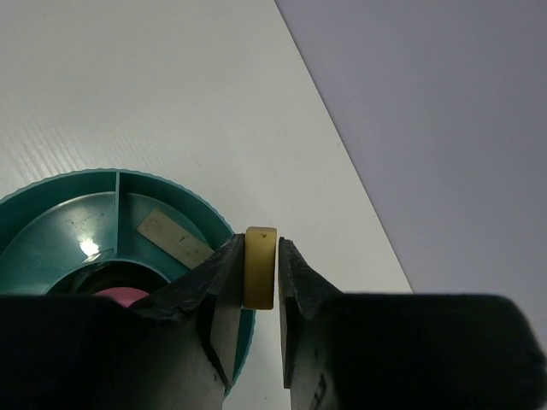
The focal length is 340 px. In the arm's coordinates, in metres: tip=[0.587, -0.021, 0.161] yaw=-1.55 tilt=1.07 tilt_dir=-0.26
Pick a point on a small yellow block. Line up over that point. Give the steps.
Small yellow block: at (260, 278)
Spot straight below the gripper: (259, 245)
Offset right in the image ≈ -0.004 m
Offset up in the image ≈ -0.013 m
Image right, in the arm's axes = (cos(yaw), sin(yaw)) = (cos(-1.55), sin(-1.55)) = (0.021, -1.000)
Image up, in the arm's axes = (-sin(yaw), cos(yaw)) = (1.000, 0.021)
Move = offset right × image right + offset up × image up = -0.004 × (0.021, -1.000) + (-0.013) × (1.000, 0.021) = (-0.013, 0.004) m
Target = tip + move = (0.587, -0.021) + (-0.013, 0.004) = (0.574, -0.017) m
Distance to move = √((-0.013)² + 0.004²) = 0.014 m
Lined up to begin with (within 0.02 m)? 0.014 < 0.02, so yes
